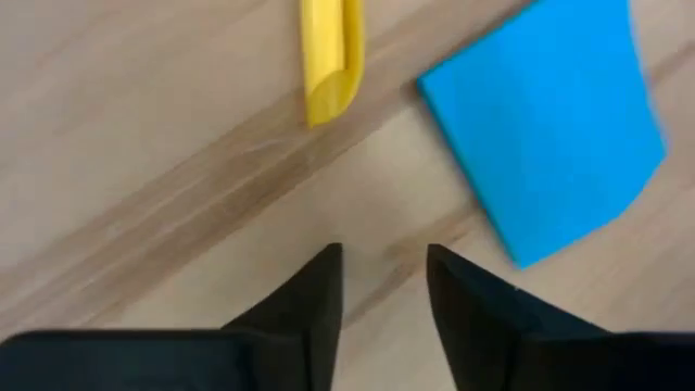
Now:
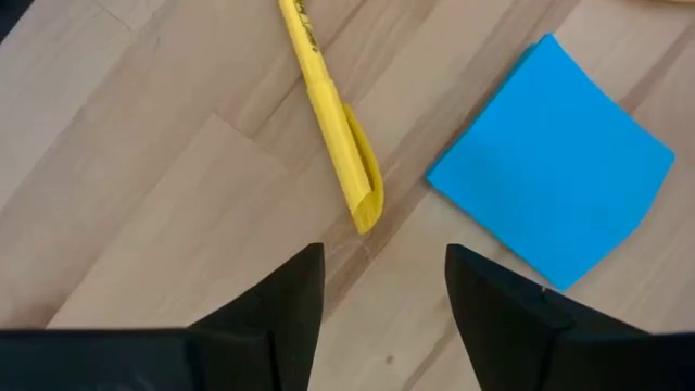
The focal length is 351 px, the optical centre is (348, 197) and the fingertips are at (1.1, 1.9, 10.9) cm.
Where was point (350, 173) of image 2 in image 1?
[323, 33]
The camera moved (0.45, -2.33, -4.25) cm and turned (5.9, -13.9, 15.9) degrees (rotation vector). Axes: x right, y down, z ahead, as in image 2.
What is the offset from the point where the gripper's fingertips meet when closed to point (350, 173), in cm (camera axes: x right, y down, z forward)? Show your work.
Match in image 1: (323, 33)
Lens distortion: small
Corrected for the turn = (323, 33) rotated by (-5.9, 13.9, -15.9) degrees = (369, 76)
Parallax in y = 76 - 173 = -97 px
Pixels from centre = 76 - 197 = -121 px
Depth = (focal length * move down - pixels from centre * move ahead) / parallax = (351 * (-2.33) - (-121) * (-4.25)) / (-97) = (-817.83 - 514.25) / (-97) = -1332.08 / (-97) = 13.7 cm
Right of the camera = (x - centre x) * depth / focal length = (350 - 348) * 13.7 / 351 = 0.1 cm
Down from the camera = (y - centre y) * depth / focal length = (173 - 197) * 13.7 / 351 = -0.9 cm
Offset = (right, down, depth) - fingertips = (0.1, -0.9, 13.7) - (1.1, 1.9, 10.9) = (-1.0, -2.8, 2.8) cm
Between the fingers? no
